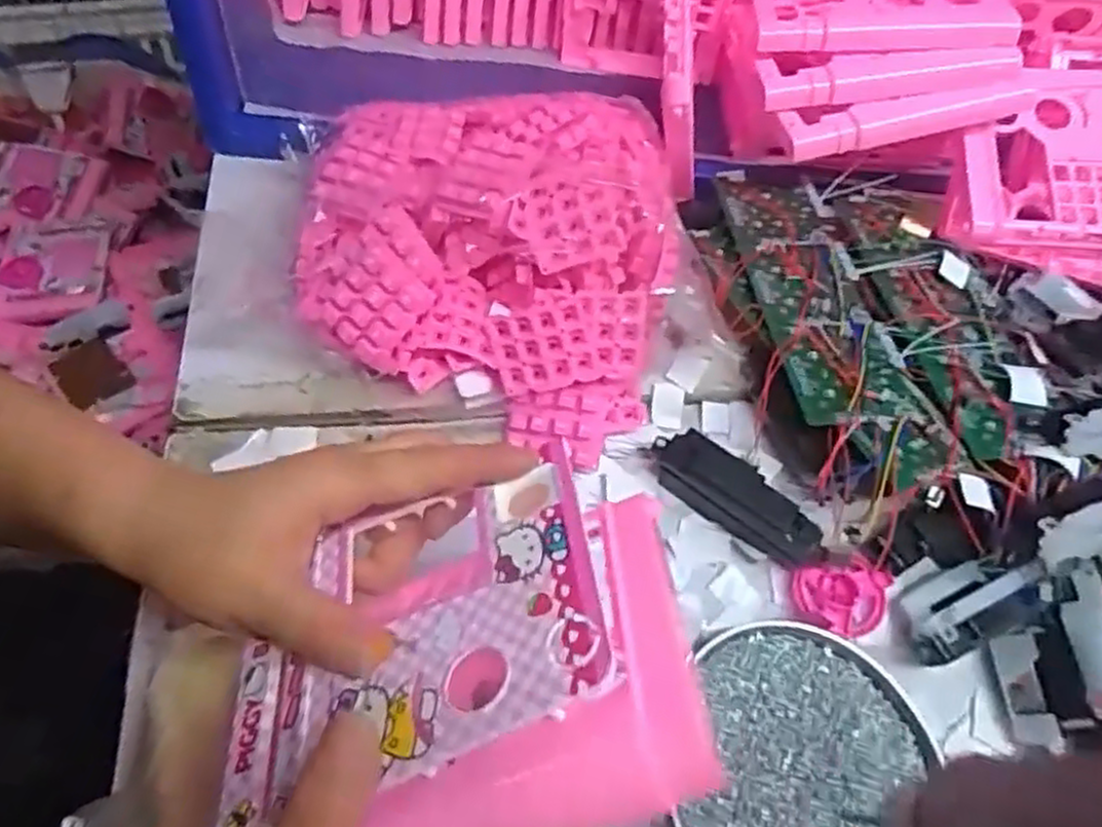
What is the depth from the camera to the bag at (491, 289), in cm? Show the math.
Edges: (293, 279), (674, 279)
Real span across the line of sight ≈ 24.2 cm
Span in the image = 674 - 293 = 381 px
Focal length ≈ 770 px
Distance from the camera = focal length * real span / span in the image = 770 * 24.2 / 381 = 48.9 cm
